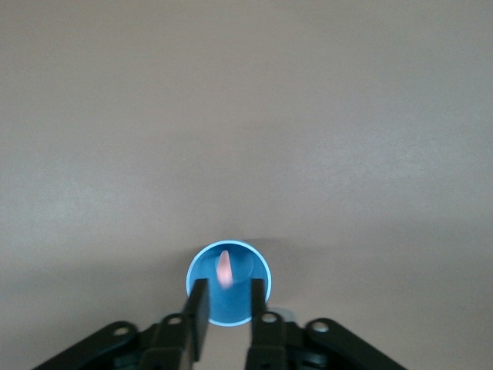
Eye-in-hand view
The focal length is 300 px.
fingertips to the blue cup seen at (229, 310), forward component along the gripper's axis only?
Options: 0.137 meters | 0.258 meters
0.137 meters
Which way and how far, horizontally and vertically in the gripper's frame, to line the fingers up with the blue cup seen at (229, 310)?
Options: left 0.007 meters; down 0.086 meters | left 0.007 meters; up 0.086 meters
left 0.007 meters; down 0.086 meters
